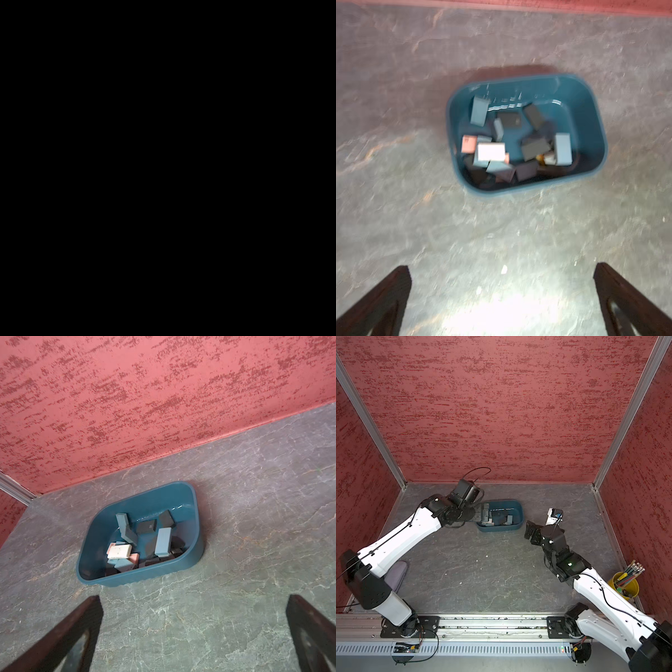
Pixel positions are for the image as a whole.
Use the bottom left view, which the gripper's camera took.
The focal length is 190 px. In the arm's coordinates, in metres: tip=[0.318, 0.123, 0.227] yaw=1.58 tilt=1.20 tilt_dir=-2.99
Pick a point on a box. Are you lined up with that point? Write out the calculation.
Box: at (145, 571)
Going straight down, the gripper lands at: (253, 650)
Error right in the image ≈ -0.142 m
Error up in the image ≈ 0.092 m
Image right, in the arm's axes = (cos(yaw), sin(yaw)) = (cos(1.58), sin(1.58)) = (-0.009, 1.000)
Image up, in the arm's axes = (-sin(yaw), cos(yaw)) = (-1.000, -0.009)
Move = error right × image right + error up × image up = -0.142 × (-0.009, 1.000) + 0.092 × (-1.000, -0.009) = (-0.091, -0.143) m
New position = tip + move = (0.318, 0.123) + (-0.091, -0.143) = (0.227, -0.020) m
Distance to move = √((-0.091)² + (-0.143)²) = 0.169 m
Lined up (within 0.02 m)? 0.169 ≥ 0.02, so no
